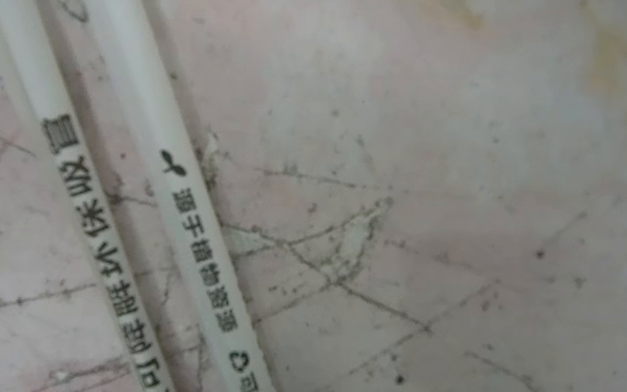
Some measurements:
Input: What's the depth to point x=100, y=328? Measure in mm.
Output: ~94 millimetres
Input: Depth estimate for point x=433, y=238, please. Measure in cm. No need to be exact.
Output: ~9 centimetres
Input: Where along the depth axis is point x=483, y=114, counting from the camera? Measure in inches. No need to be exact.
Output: ~3 inches
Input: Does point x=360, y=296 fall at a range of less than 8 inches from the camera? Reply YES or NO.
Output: YES
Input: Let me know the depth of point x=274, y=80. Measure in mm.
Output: ~84 millimetres
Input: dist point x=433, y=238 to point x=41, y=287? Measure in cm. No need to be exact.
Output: ~8 centimetres
